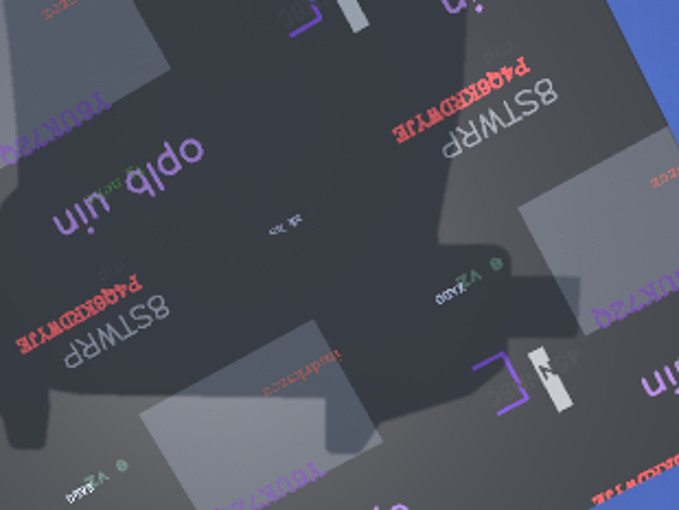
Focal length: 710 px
Operator: Find the distance between the box at pixel (198, 272) and the camera. Measure in centimeters. Tell me briefly.
Robot: It's about 11.9 centimetres away.
Operator: Tell me how far it is between the spot at (645, 261) and the box at pixel (198, 272). Measure in centimeters. Tell me briefly.
Robot: ~7.5 centimetres
Operator: What distance is the spot at (415, 344) from the camera at? Measure in centimeters. Tell me briefly.
Robot: The spot at (415, 344) sits about 12.6 centimetres away.
Operator: How far does the spot at (548, 237) lie from the point of view of this shot? Measure in centimeters. Tell me briefly.
Robot: About 12.6 centimetres.
Operator: Guess how far the spot at (27, 434) is from the lens. Measure in centimeters. Tell me briefly.
Robot: I'd say 12.0 centimetres.
